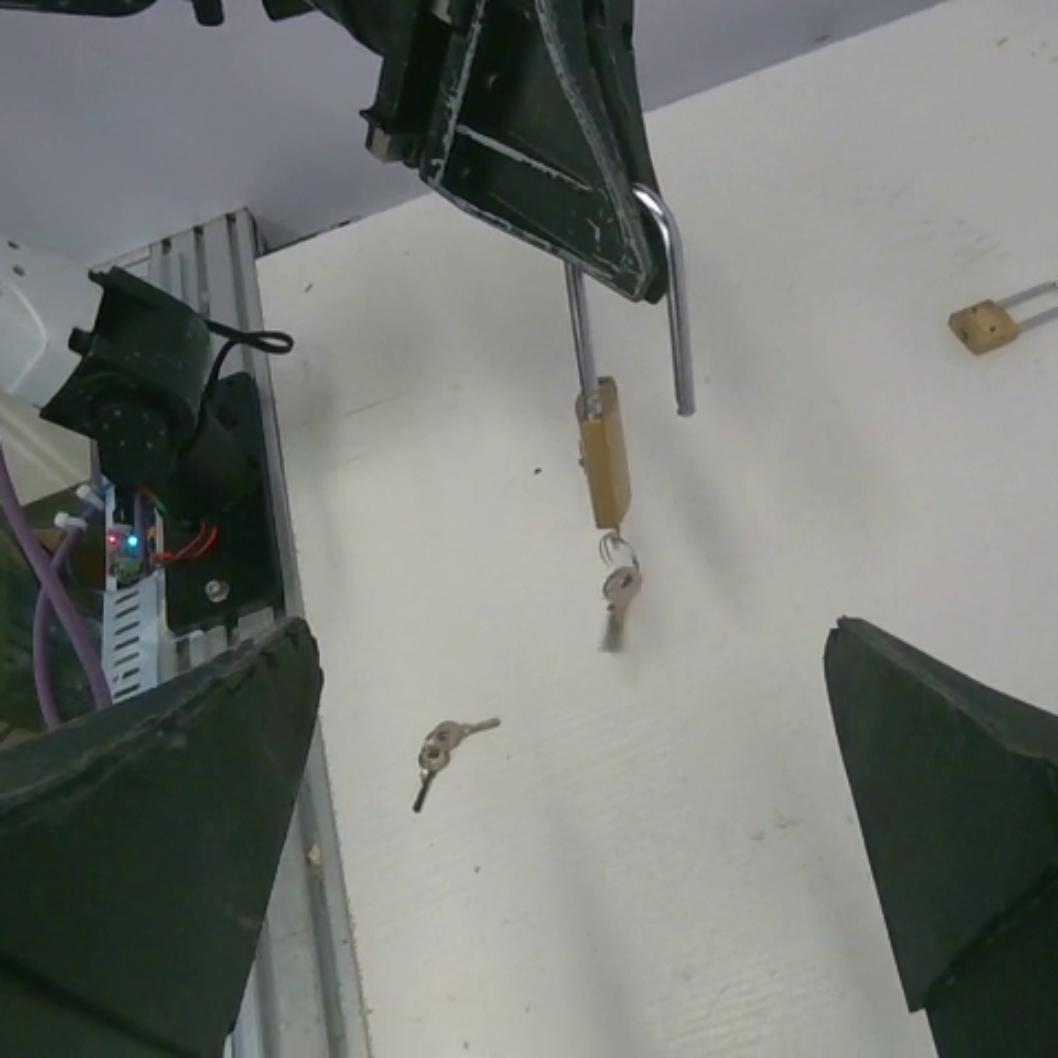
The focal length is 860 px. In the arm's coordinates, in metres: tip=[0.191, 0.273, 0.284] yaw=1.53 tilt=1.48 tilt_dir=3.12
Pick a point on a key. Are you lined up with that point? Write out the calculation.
Key: pixel (620, 585)
Spot straight below the gripper: (697, 920)
Gap right in the picture: about -0.030 m
Gap up in the picture: about 0.166 m
Picture right, in the arm's axes = (cos(yaw), sin(yaw)) = (cos(1.53), sin(1.53)) = (0.041, 0.999)
Picture up, in the arm's axes = (-sin(yaw), cos(yaw)) = (-0.999, 0.041)
Move = gap right * picture right + gap up * picture up = -0.030 * (0.041, 0.999) + 0.166 * (-0.999, 0.041) = (-0.167, -0.023) m
New position = tip + move = (0.191, 0.273) + (-0.167, -0.023) = (0.024, 0.250) m
Length of the move = sqrt((-0.167)^2 + (-0.023)^2) = 0.169 m
Lined up (within 0.02 m)? 0.169 >= 0.02, so no
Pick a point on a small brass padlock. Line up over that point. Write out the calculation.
Small brass padlock: pixel (984, 325)
Spot straight below the gripper: (697, 920)
Gap right in the picture: about 0.189 m
Gap up in the picture: about 0.312 m
Picture right, in the arm's axes = (cos(yaw), sin(yaw)) = (cos(1.53), sin(1.53)) = (0.041, 0.999)
Picture up, in the arm's axes = (-sin(yaw), cos(yaw)) = (-0.999, 0.041)
Move = gap right * picture right + gap up * picture up = 0.189 * (0.041, 0.999) + 0.312 * (-0.999, 0.041) = (-0.304, 0.202) m
New position = tip + move = (0.191, 0.273) + (-0.304, 0.202) = (-0.113, 0.475) m
Length of the move = sqrt((-0.304)^2 + 0.202^2) = 0.365 m
Lined up to begin with (within 0.02 m)? 0.365 >= 0.02, so no
